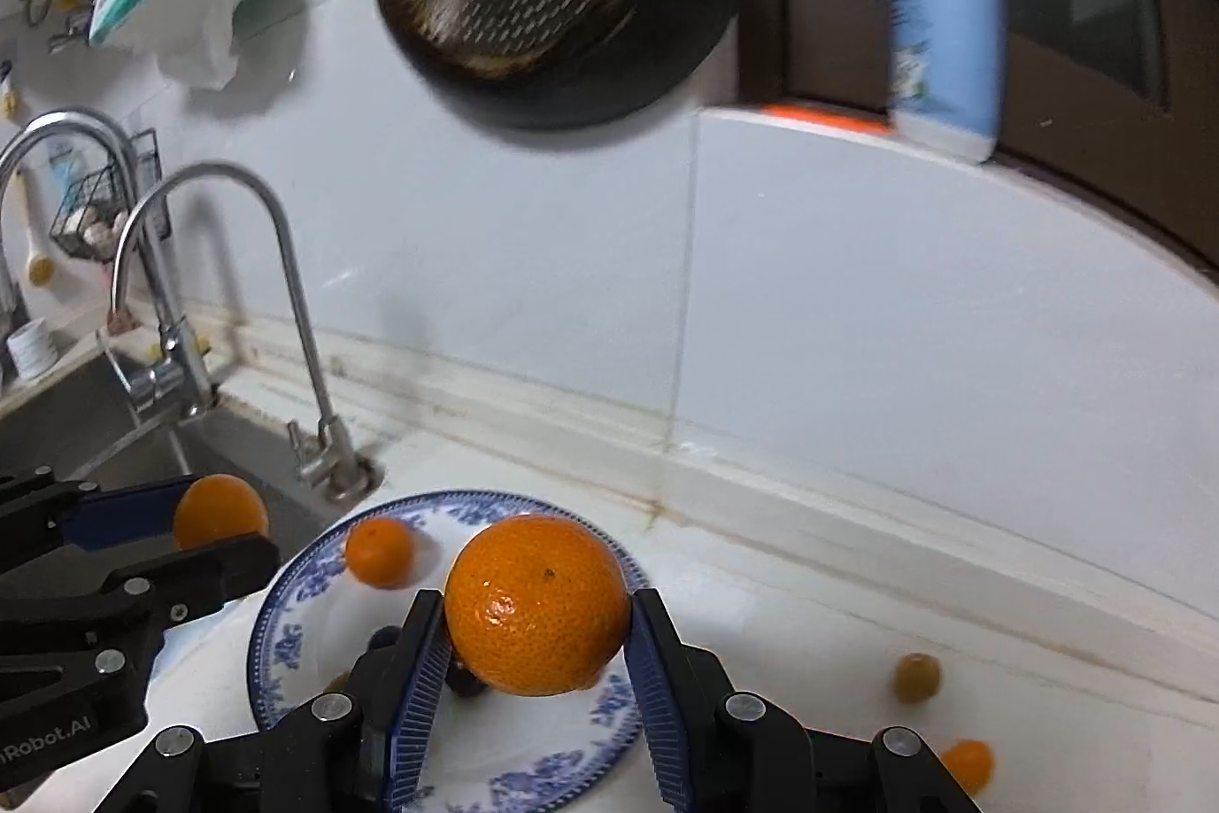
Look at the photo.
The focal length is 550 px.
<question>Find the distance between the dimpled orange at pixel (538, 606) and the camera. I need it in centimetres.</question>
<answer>9.9 centimetres</answer>
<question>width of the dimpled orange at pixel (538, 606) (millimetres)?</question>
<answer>37 millimetres</answer>
